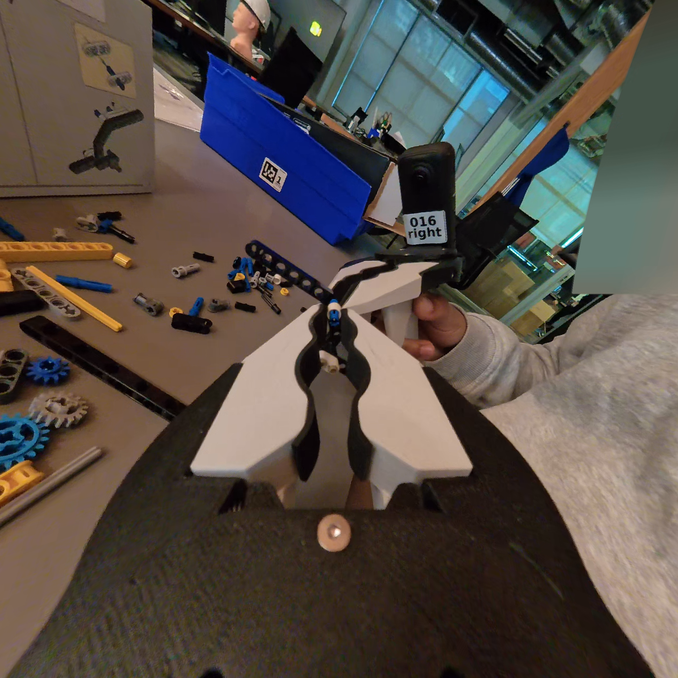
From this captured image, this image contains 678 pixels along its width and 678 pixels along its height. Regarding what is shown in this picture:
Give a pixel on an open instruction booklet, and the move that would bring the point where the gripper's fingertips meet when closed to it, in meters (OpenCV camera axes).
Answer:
[73, 91], offset (-0.172, -0.145, 0.031)

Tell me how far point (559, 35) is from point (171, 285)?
553.9cm

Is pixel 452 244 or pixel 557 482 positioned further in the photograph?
pixel 452 244

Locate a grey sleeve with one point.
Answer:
(587, 440)

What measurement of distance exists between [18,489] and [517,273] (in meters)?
4.81

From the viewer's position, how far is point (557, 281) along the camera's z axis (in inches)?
130.67

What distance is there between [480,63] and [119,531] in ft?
22.91

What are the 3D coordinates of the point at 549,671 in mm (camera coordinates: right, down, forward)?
(27, 43, 37)

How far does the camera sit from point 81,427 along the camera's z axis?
0.402ft

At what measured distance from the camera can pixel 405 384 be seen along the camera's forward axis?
88 mm

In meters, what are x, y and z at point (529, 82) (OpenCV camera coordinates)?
(2.812, -3.785, 4.191)

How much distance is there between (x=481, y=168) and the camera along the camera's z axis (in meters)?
4.46

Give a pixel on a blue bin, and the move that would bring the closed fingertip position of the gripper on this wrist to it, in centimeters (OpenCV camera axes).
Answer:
[286,176], offset (-7.8, -22.6, 26.8)

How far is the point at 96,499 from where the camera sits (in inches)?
4.34

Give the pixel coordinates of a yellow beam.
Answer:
[55,251]

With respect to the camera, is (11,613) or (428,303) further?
(428,303)

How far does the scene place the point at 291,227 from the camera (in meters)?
0.41

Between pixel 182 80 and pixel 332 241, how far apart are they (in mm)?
3652

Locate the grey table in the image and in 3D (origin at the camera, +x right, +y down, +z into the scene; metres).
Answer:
[205, 220], at (-0.137, -0.122, 0.292)

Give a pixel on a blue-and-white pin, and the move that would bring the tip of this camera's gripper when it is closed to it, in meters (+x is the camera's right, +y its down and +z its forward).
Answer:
(333,311), offset (-0.003, 0.001, -0.010)

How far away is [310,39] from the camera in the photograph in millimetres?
4564

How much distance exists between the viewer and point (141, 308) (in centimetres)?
18.0

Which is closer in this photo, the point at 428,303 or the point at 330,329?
the point at 330,329
